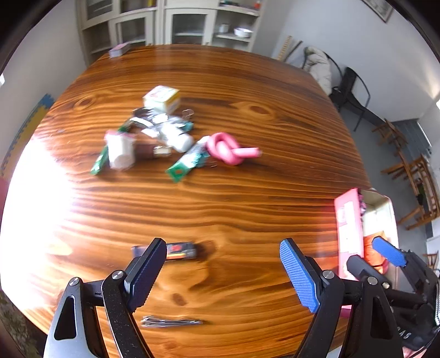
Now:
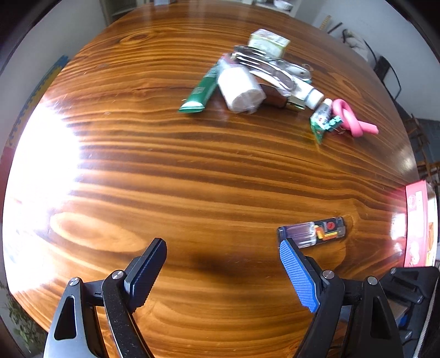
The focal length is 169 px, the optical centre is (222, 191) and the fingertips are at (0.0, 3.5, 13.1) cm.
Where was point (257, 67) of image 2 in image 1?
[145, 126]
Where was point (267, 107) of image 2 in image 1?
[143, 160]
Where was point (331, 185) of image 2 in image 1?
[189, 215]
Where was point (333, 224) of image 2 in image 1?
[180, 246]
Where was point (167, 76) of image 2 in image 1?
[91, 144]
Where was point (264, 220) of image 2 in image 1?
[127, 241]
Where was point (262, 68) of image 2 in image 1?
[147, 126]
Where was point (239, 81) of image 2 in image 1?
[115, 149]
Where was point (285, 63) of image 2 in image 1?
[166, 116]
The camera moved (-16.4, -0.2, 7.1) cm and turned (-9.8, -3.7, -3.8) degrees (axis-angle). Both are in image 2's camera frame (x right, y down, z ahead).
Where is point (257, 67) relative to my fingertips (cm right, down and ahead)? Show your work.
Match in image 1: (145, 126)
Lens distortion: too large to triangulate
Estimated depth ≈ 17.8 cm
Right of the camera ≈ 4.8 cm
Down from the camera ≈ -16.6 cm
From the fingertips = (right, down, depth) − fingertips = (4.8, -16.6, 17.8) − (0.0, 3.5, 13.1) = (4.8, -20.1, 4.7) cm
Is that point where the fingertips would close? no
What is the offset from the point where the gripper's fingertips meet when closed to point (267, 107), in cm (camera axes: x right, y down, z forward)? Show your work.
Match in image 1: (143, 160)
Lens distortion: too large to triangulate
Estimated depth ≈ 18.0 cm
Right of the camera ≈ 5.5 cm
Down from the camera ≈ -10.1 cm
From the fingertips = (right, down, depth) − fingertips = (5.5, -10.1, 18.0) − (0.0, 3.5, 13.1) = (5.5, -13.6, 4.9) cm
Is that point where the fingertips would close? no
